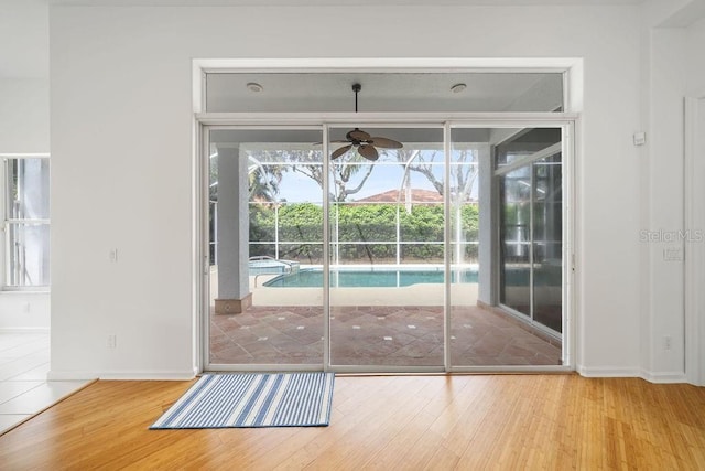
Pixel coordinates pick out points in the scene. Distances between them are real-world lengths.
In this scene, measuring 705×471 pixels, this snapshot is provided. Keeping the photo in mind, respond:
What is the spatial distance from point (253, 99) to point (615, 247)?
354 centimetres

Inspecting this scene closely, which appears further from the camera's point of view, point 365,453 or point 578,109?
point 578,109

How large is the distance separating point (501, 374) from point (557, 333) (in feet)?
2.60

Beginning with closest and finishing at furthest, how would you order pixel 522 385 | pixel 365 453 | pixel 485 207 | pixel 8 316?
pixel 365 453
pixel 522 385
pixel 485 207
pixel 8 316

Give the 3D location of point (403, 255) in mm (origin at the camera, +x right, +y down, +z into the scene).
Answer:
(519, 201, 3258)

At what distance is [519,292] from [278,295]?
2605 millimetres

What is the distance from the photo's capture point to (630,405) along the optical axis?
2.40 metres

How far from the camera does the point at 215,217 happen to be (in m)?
3.10

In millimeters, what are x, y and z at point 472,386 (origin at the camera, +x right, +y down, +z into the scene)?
(998, 1260, 2686)

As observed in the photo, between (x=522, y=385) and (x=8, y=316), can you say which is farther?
(x=8, y=316)

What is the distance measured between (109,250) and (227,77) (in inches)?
75.3

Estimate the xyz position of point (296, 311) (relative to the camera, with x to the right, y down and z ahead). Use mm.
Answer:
(-558, 762, 3223)

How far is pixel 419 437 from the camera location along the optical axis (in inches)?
80.0

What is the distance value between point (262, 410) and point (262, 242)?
146 centimetres

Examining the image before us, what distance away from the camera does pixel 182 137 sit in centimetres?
286

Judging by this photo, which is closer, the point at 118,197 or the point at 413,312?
the point at 118,197

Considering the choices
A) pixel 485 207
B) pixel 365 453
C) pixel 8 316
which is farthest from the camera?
pixel 8 316

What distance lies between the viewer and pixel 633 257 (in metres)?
2.84

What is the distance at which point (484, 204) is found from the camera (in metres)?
3.23

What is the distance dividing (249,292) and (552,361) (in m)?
2.99

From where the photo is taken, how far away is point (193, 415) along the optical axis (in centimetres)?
228

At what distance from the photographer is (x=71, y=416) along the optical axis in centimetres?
230

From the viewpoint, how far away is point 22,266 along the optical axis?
4.27m
